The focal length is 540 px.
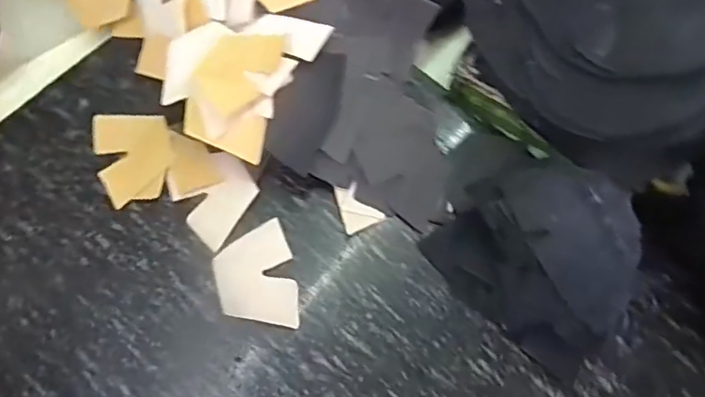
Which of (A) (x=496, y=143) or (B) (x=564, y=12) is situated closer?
(B) (x=564, y=12)

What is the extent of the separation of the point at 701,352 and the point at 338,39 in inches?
14.19

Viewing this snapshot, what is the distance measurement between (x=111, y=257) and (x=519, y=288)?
0.292 metres

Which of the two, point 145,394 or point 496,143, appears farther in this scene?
point 496,143

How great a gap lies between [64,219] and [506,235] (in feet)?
1.063

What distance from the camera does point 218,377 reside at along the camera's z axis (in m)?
0.372

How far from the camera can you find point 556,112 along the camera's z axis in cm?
39.0

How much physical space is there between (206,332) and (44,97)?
241 mm

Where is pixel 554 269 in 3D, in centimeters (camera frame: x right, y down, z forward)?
(12.7, 4.5, 33.9)

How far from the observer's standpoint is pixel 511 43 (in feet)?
1.361

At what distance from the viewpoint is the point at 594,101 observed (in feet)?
1.234

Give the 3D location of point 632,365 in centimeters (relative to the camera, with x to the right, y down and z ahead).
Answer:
(20.1, 12.0, 38.5)

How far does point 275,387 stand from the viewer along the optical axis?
373mm

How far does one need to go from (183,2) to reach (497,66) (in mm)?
257

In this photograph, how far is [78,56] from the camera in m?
0.467

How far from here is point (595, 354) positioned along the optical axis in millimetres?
384

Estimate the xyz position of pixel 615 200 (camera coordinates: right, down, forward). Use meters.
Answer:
(0.176, 0.002, 0.359)

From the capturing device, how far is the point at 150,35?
0.449 meters

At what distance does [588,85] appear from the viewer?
0.380 m

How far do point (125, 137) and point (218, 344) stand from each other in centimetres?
18.1
